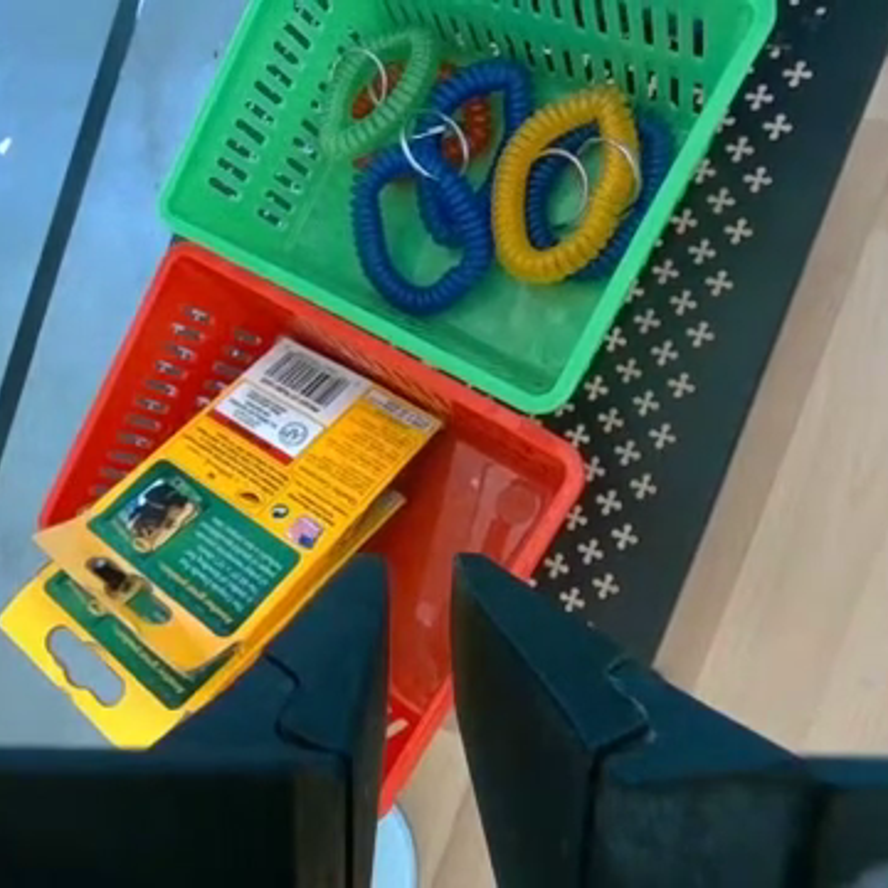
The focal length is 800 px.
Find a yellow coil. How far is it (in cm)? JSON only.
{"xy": [598, 107], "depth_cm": 23.9}
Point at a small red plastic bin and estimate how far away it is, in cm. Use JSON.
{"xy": [494, 479], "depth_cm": 26.0}
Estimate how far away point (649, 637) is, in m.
0.23
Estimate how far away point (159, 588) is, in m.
0.23
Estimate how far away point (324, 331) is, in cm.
25.6
